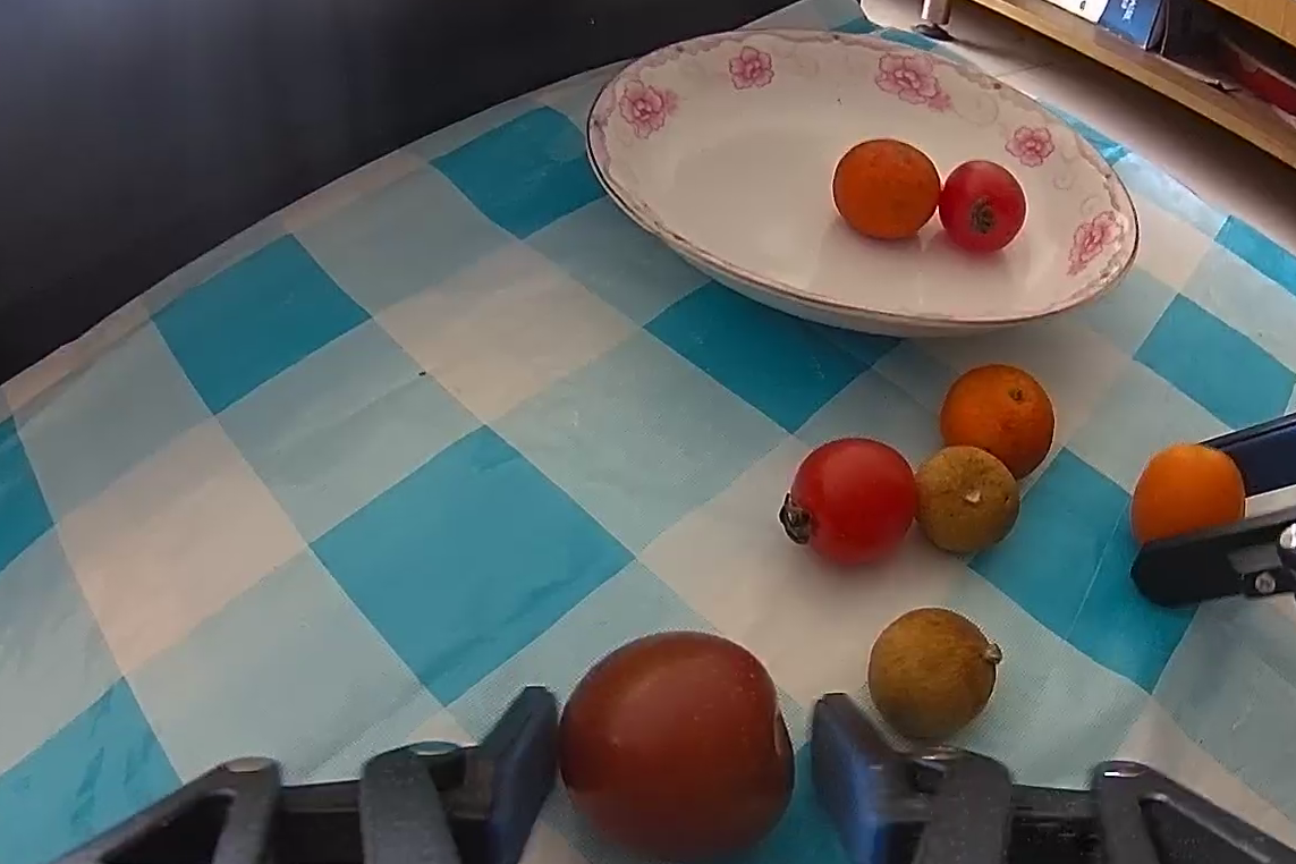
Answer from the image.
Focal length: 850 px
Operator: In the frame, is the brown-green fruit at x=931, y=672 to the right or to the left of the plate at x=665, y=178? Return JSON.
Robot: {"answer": "right"}
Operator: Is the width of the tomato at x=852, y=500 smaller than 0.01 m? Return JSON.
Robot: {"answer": false}
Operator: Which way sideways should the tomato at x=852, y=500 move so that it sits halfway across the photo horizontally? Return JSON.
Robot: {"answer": "left"}
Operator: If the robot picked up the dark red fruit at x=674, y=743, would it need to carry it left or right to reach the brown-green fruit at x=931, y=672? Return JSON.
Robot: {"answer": "right"}
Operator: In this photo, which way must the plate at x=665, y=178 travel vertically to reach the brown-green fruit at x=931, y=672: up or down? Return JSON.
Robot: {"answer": "down"}
